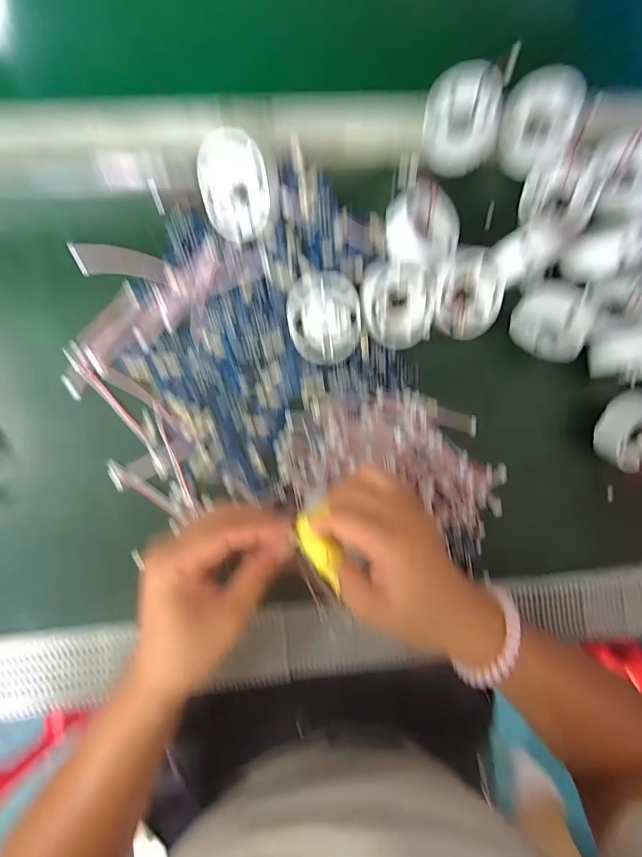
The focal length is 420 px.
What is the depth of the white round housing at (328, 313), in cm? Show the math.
Edges: (324, 271), (324, 365)
True size ≈ 7.2 cm
Apparent size = 365 - 271 = 94 px
Distance from the camera = focal length · true size / apparent size = 420 · 7.2 / 94 = 32.2 cm
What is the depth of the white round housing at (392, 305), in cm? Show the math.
Edges: (395, 262), (395, 350)
True size ≈ 6.7 cm
Apparent size = 350 - 262 = 88 px
Distance from the camera = focal length · true size / apparent size = 420 · 6.7 / 88 = 32.0 cm
